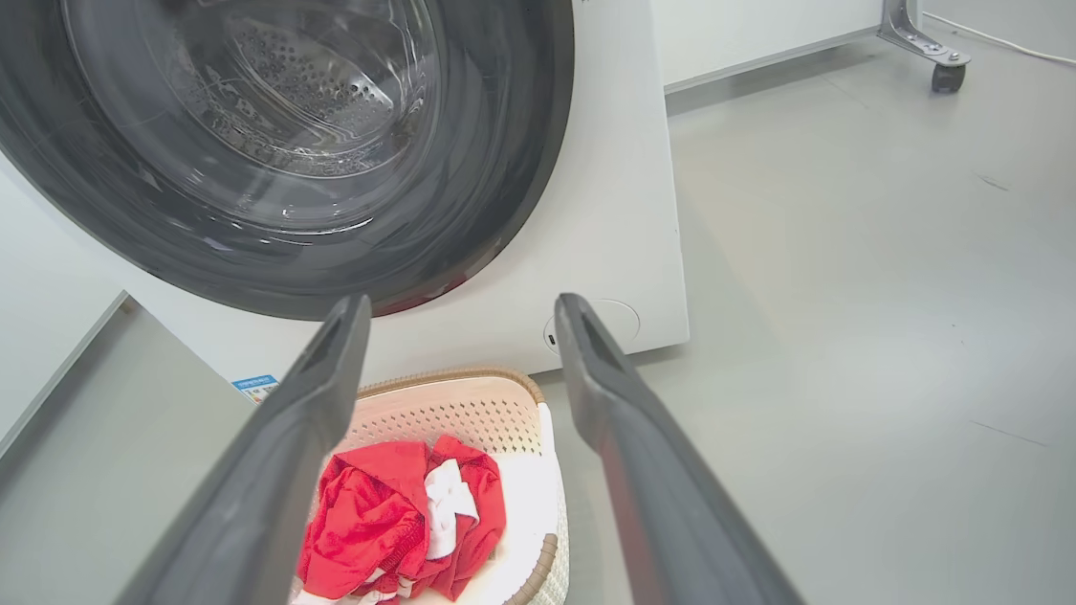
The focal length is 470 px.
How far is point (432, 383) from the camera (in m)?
0.506
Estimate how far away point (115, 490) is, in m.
0.811
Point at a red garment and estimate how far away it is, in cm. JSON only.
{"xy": [366, 534], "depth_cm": 44.3}
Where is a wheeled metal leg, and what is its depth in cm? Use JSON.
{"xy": [897, 32], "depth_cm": 83.5}
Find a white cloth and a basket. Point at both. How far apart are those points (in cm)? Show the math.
White cloth: at (451, 501), depth ~ 47.1 cm
Basket: at (481, 405), depth ~ 51.2 cm
Offset across the image ~ 9.2 cm
Depth offset = 51.2 - 47.1 = 4.1 cm
Total distance = sqrt(offset across the image**2 + depth offset**2) = sqrt(9.2**2 + 4.1**2) = 10.1 cm
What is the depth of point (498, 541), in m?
0.476
